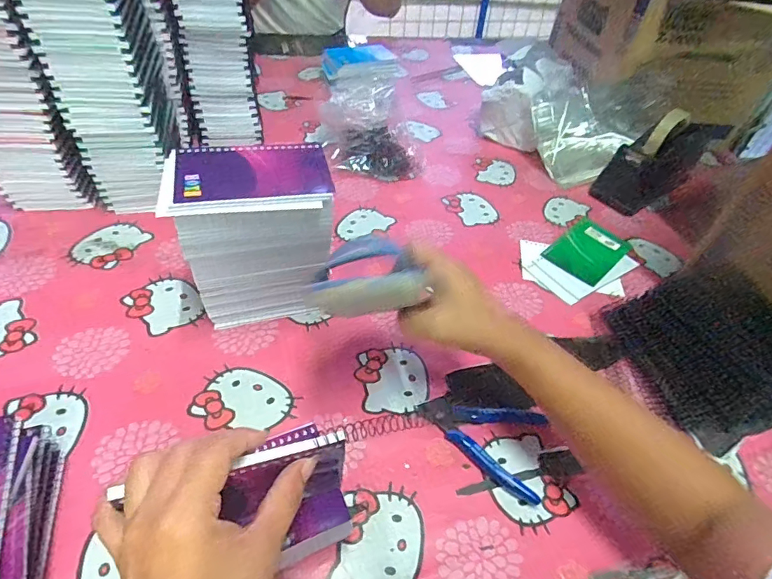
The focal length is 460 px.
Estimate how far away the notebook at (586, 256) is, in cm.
64.7
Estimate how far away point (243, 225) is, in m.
0.42
